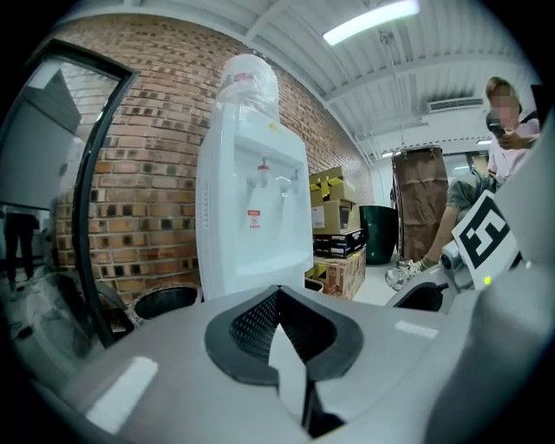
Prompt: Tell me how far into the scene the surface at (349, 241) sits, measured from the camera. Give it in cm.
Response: 81.8

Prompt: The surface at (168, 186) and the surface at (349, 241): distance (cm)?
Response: 106.9

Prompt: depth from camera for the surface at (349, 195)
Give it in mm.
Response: 863

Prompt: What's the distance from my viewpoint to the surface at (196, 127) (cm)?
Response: 52.4

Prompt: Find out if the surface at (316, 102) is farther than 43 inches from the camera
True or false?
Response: True.

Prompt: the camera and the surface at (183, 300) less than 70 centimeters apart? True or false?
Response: True.

